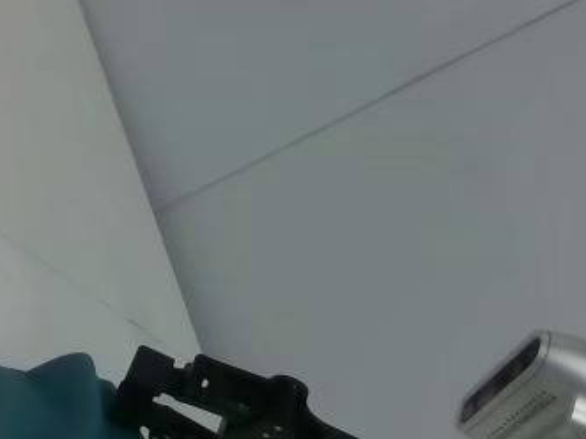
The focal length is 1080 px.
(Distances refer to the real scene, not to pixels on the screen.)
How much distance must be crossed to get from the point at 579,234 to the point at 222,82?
1.228 feet

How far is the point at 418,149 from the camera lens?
1014mm

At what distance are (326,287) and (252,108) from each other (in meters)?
0.202

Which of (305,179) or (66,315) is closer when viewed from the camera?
(66,315)

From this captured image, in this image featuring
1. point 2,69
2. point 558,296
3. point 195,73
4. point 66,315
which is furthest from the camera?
point 195,73

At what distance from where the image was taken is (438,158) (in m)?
1.007

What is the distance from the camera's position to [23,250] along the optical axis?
2.135 ft

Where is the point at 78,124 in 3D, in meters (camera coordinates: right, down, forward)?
(-0.185, -0.082, 0.924)

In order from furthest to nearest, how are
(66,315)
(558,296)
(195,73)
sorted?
(195,73), (558,296), (66,315)

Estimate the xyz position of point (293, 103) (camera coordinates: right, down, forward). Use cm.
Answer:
(0.0, -11.3, 106.3)

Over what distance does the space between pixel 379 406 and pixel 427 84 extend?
0.305 metres

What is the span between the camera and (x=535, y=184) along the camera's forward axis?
97.5 cm

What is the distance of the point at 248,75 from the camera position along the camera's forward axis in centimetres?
108.5

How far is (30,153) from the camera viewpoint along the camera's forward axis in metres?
0.759

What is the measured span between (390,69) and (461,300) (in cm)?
23.6

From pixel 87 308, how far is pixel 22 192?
9.0cm

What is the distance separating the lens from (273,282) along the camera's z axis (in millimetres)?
1008

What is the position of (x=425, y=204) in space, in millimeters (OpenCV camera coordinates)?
(119, -13, 995)

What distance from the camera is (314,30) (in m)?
1.081

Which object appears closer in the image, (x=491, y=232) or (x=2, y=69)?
(x=2, y=69)

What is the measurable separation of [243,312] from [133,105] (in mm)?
258

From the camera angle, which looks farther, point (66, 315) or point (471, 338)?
point (471, 338)

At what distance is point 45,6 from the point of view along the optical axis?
1003 millimetres
